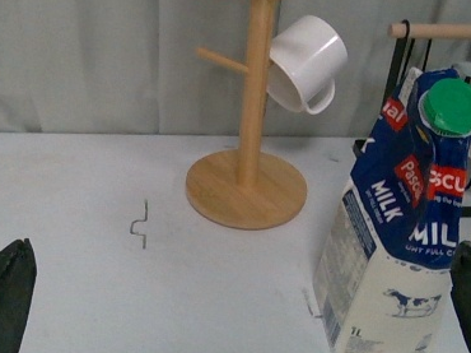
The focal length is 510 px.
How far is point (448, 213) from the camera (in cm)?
28.1
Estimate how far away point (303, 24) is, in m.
0.472
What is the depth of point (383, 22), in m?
0.532
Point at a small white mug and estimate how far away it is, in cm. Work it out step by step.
Position in the image: (307, 54)
Opposite edges: (288, 108), (321, 20)
Apparent size = sqrt((321 - 288)^2 + (108 - 20)^2) = 94 px
Real size: about 8.7 cm
Distance = focal length * real size / apparent size = 510 * 8.7 / 94 = 47.2 cm
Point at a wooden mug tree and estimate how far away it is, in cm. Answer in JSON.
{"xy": [245, 187], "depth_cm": 51.6}
